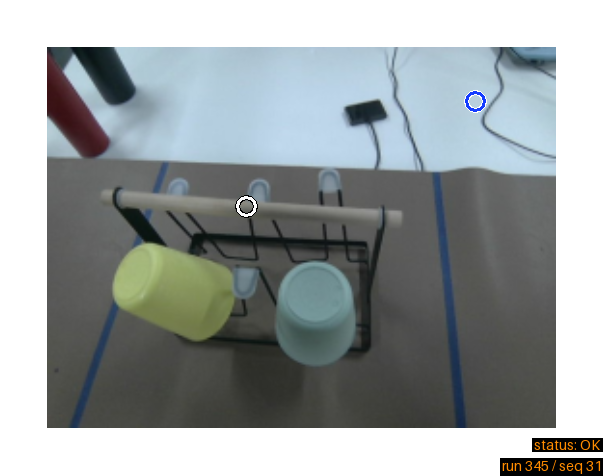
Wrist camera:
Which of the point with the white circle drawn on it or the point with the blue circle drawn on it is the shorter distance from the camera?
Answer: point with the white circle drawn on it
